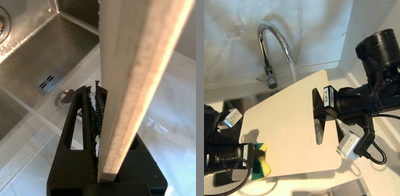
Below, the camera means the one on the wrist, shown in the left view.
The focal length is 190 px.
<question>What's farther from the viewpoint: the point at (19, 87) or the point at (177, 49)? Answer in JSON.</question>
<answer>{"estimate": "point at (177, 49)"}</answer>
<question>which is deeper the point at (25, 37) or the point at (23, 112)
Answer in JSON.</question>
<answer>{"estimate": "point at (25, 37)"}</answer>
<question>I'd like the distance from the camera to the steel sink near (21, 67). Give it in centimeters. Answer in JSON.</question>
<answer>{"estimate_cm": 56.3}</answer>
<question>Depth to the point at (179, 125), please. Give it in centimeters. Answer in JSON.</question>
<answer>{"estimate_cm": 59.8}</answer>
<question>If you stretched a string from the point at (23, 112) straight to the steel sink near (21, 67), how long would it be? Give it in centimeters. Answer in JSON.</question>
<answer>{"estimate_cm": 15.2}</answer>
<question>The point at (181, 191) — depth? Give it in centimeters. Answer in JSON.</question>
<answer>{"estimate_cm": 51.3}</answer>
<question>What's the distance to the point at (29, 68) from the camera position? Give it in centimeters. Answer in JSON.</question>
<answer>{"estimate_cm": 56.3}</answer>
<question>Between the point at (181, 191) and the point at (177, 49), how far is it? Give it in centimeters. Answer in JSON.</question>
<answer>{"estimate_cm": 47.9}</answer>
